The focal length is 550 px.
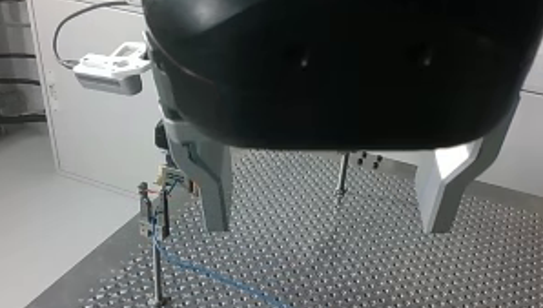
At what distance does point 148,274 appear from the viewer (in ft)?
2.36

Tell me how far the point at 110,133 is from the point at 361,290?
142.2 centimetres

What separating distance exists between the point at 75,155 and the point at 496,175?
1.45 m

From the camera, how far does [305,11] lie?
0.249ft

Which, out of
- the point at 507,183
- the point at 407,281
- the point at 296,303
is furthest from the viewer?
the point at 507,183

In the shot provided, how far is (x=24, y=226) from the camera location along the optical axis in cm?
187.3

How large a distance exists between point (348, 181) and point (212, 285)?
0.35 m

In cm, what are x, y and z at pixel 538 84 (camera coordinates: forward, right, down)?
(132.5, 63.7, -16.5)

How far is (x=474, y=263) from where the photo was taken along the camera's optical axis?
2.556 ft

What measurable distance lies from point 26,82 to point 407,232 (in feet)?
6.25

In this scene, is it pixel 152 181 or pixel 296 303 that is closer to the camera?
pixel 296 303

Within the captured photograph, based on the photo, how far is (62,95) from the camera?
1955mm

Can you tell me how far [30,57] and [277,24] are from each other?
236.4cm

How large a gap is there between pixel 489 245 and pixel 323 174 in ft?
0.98

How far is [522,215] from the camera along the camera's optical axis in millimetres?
893

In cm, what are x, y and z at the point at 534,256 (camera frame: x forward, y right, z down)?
(80.4, 38.8, 15.0)

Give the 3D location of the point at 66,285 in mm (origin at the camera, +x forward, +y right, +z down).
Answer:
(693, -256, 164)

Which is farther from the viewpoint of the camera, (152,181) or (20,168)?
(20,168)

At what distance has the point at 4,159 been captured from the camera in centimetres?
222.9

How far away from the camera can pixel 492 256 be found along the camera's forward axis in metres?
0.80

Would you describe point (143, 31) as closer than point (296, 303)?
No

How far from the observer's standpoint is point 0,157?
2.24 m

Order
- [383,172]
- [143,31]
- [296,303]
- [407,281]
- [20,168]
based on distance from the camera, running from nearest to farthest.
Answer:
[296,303], [407,281], [383,172], [143,31], [20,168]
